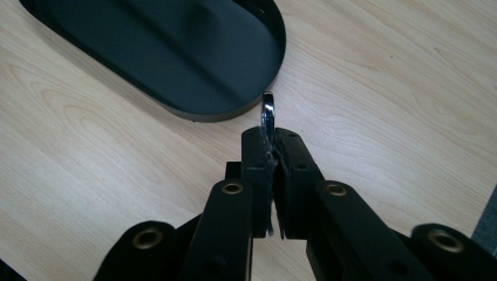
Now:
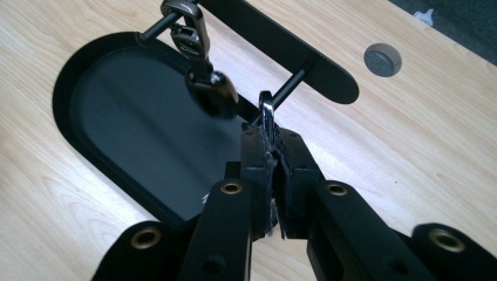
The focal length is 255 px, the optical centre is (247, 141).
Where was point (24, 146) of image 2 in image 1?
out of view
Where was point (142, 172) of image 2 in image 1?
[120, 56]
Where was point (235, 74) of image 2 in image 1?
out of view
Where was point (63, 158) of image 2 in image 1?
[31, 45]
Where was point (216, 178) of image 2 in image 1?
[201, 58]
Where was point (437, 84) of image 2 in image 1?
out of view
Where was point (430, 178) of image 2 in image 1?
[428, 53]
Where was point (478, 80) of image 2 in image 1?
out of view
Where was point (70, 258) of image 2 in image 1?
[47, 145]
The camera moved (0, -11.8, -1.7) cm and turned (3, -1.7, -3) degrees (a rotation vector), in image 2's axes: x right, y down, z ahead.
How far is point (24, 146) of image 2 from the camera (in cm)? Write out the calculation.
In image 1: out of view, so can't triangulate
Depth by eye ≈ 29.6 cm
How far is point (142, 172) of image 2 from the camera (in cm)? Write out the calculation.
In image 1: (120, 56)
Lens distortion: small
Without the rotation = (120, 56) rotated by (-3, 1.7, 3) degrees = (135, 66)
Parallax in y = 66 − 172 = -106 px
Pixels from centre = 66 − 141 = -75 px
Depth = (focal length × move down − pixels from centre × move ahead) ÷ parallax = (255 × (-11.8) − (-75) × (-1.7)) ÷ (-106) = (-3009 − 127.5) ÷ (-106) = -3136.5 ÷ (-106) = 29.6 cm
